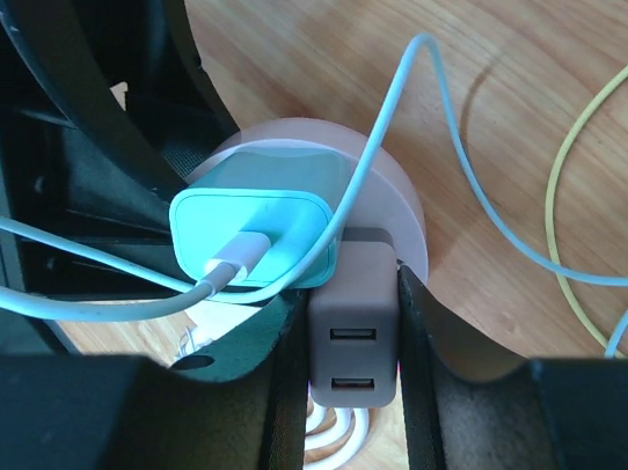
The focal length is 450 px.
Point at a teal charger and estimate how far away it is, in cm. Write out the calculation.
Location: (280, 192)
Edge pixels: (169, 215), (330, 218)
Span in the image = sqrt((330 - 169)**2 + (218 - 215)**2) = 161 px
Physical span ~ 4.2 cm
Depth = focal length * physical span / span in the image = 450 * 4.2 / 161 = 11.7 cm
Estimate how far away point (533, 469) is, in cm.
3.7
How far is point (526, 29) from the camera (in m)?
0.17
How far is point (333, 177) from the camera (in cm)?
12.3
